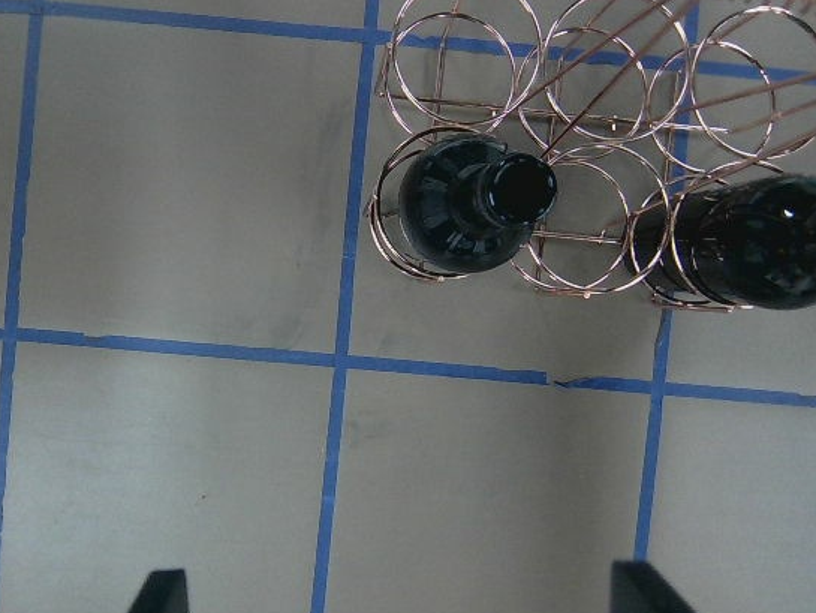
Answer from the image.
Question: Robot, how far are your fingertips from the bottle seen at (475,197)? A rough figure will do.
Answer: The bottle seen at (475,197) is 0.16 meters away.

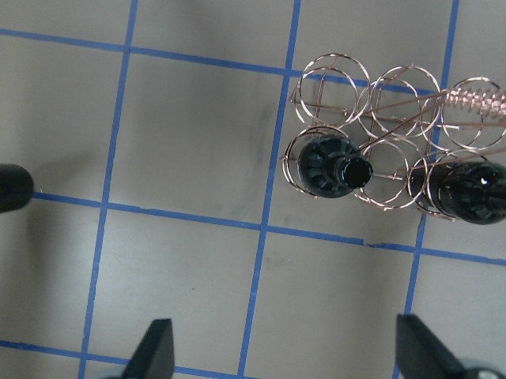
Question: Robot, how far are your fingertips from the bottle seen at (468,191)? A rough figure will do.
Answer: The bottle seen at (468,191) is 0.32 meters away.

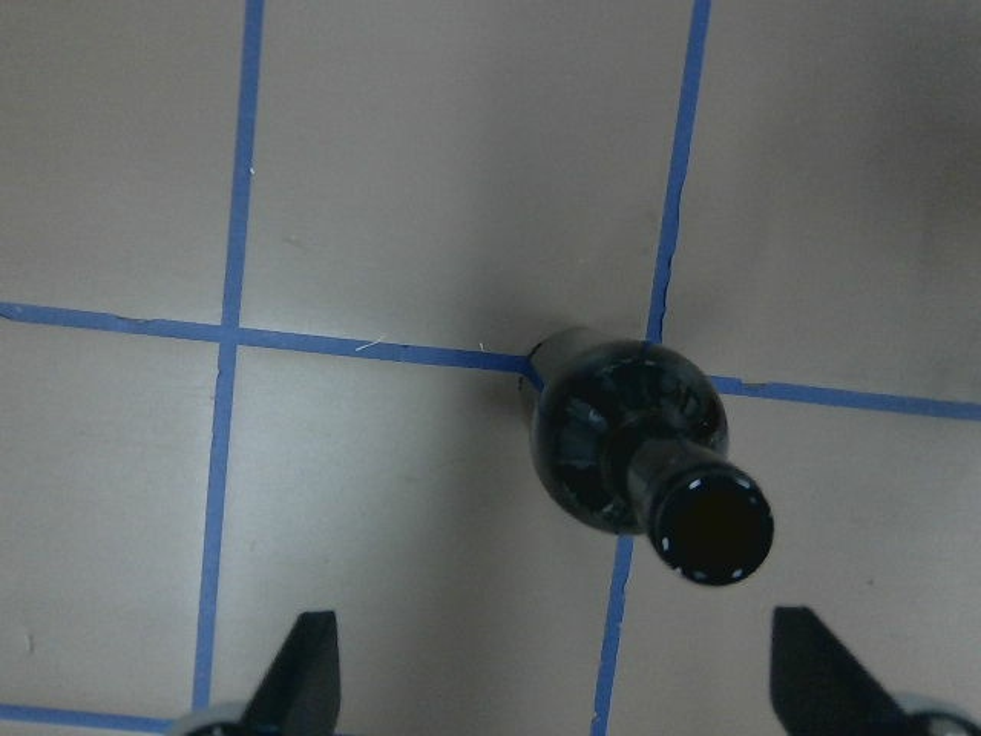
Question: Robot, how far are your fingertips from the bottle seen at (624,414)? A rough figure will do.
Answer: The bottle seen at (624,414) is 0.10 meters away.

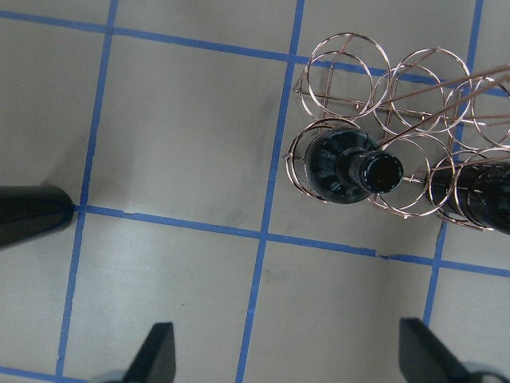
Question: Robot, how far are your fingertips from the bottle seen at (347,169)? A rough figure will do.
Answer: The bottle seen at (347,169) is 0.17 meters away.

